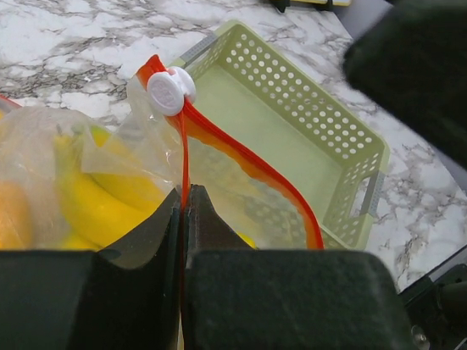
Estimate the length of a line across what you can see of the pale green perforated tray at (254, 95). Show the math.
True size: about 29.8 cm
Edges: (208, 36), (373, 213)
Apparent size = sqrt((373 - 208)^2 + (213 - 36)^2) = 242 px
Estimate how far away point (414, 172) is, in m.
0.611
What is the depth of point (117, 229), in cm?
24.9
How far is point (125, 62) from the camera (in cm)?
46.5
